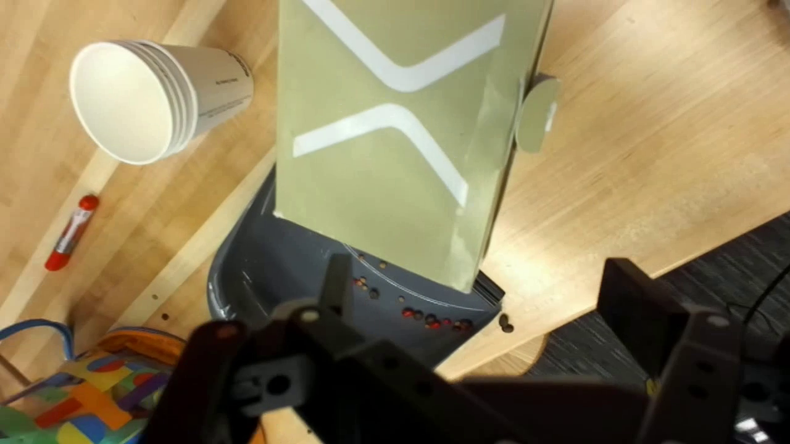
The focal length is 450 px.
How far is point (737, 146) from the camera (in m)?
0.31
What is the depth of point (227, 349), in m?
0.10
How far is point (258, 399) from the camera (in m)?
0.11
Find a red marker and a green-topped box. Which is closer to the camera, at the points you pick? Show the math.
Red marker: pixel (89, 202), depth ≈ 49.8 cm
Green-topped box: pixel (415, 94), depth ≈ 19.3 cm
Comparison: 19.3 < 49.8
Closer: green-topped box
